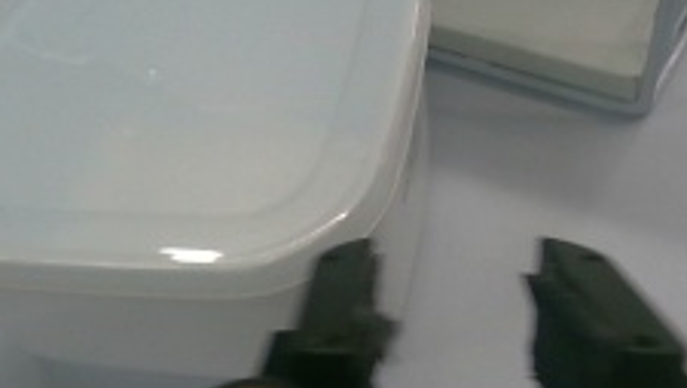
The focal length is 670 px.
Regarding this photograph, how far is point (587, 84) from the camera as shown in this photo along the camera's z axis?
21.2 cm

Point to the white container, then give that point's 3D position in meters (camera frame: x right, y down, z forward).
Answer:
[151, 132], at (-0.043, -0.013, 0.155)

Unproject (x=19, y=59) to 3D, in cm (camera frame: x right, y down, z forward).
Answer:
(-8.3, -3.4, 18.3)

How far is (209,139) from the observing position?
150mm

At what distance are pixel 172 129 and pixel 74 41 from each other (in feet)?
0.166

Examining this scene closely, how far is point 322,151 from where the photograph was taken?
0.139 metres

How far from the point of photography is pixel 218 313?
140 millimetres

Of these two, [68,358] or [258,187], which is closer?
[258,187]

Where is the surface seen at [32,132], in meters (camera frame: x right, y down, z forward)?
(-0.072, -0.014, 0.163)

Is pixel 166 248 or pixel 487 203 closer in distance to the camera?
pixel 166 248

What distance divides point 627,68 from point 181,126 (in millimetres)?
136

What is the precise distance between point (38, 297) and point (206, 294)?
4.9 centimetres

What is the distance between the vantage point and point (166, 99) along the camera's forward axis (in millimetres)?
162

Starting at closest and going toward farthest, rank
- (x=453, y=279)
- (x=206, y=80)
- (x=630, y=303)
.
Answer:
(x=630, y=303)
(x=206, y=80)
(x=453, y=279)

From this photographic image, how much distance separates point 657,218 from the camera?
7.32 inches

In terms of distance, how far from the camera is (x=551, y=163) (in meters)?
0.207

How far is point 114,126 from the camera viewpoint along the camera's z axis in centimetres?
15.9
